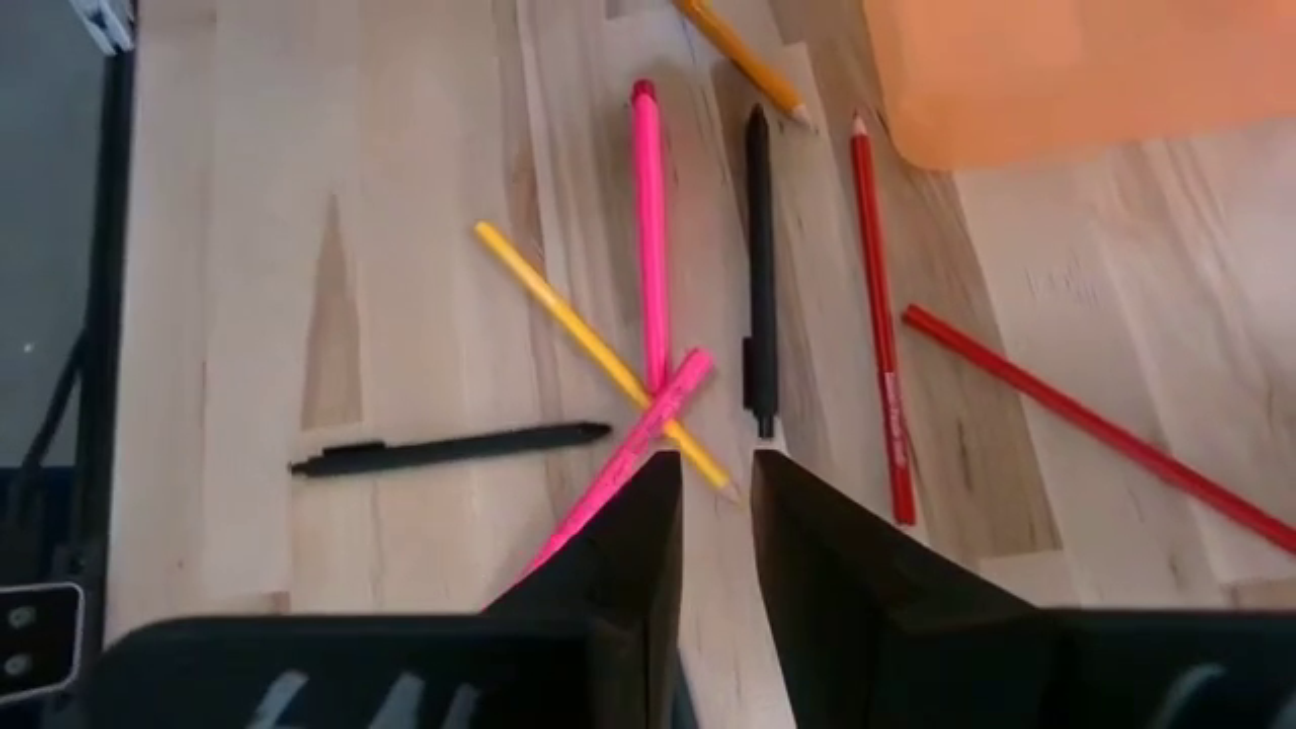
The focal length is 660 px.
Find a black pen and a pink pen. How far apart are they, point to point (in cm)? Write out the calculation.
Black pen: at (371, 456), depth ≈ 28.6 cm
Pink pen: at (651, 189), depth ≈ 28.4 cm
Difference in the image plane ≈ 16.9 cm
Depth difference = 28.6 − 28.4 = 0.2 cm
Distance = √(difference in the image plane² + depth difference²) = √(16.9² + 0.2²) = 16.9 cm
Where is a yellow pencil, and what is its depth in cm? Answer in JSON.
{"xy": [489, 233], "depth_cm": 30.0}
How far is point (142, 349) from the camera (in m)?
0.327
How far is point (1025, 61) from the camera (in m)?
0.276
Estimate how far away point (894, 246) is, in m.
0.270
